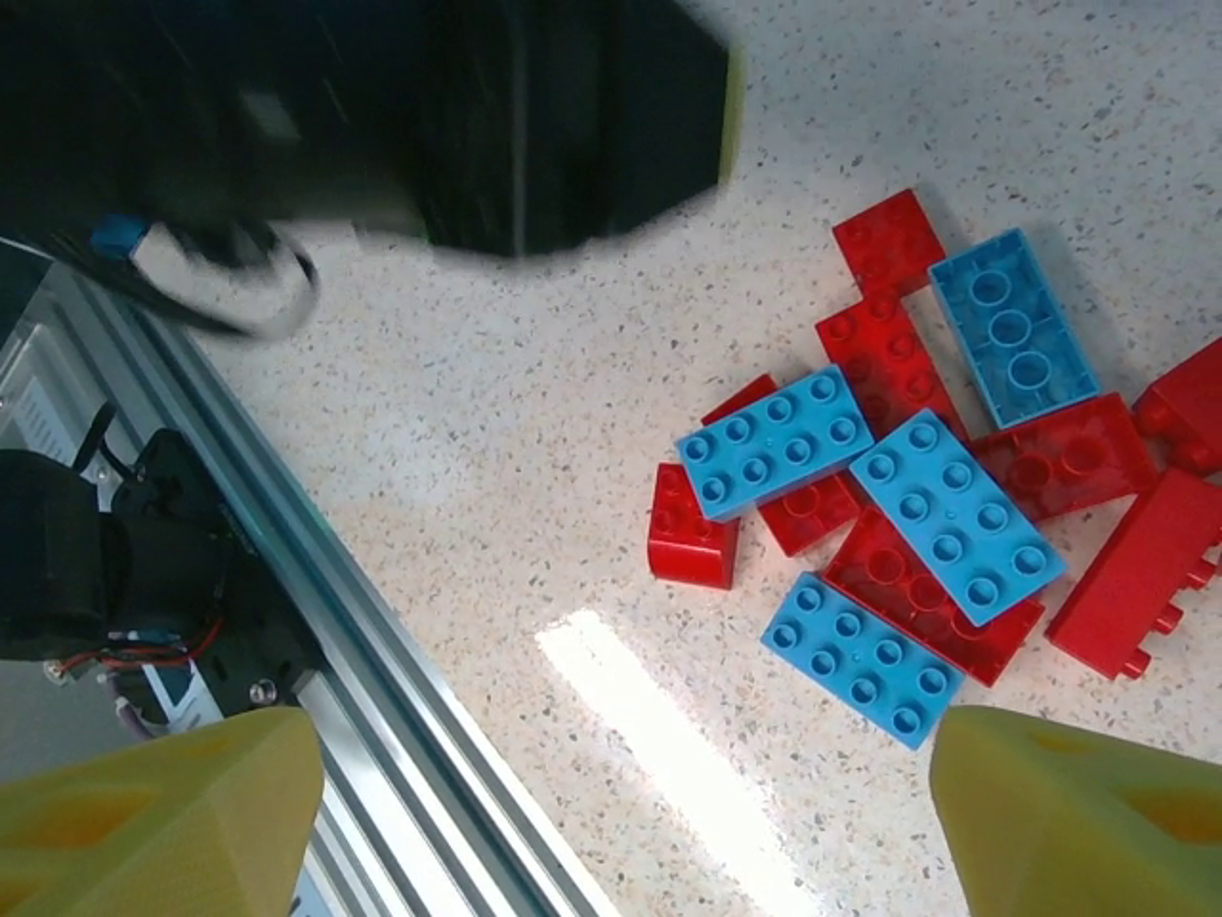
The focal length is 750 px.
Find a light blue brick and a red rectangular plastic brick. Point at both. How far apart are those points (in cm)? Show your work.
Light blue brick: at (799, 434), depth ≈ 25.8 cm
Red rectangular plastic brick: at (875, 568), depth ≈ 26.2 cm
Offset across the image ≈ 5.5 cm
Depth offset = 26.2 − 25.8 = 0.4 cm
Straight-line distance = √(offset across the image² + depth offset²) = √(5.5² + 0.4²) = 5.5 cm
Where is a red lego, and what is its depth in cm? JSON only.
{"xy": [1148, 562], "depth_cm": 21.8}
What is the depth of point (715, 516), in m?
0.266
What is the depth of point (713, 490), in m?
0.266
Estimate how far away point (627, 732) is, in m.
0.314
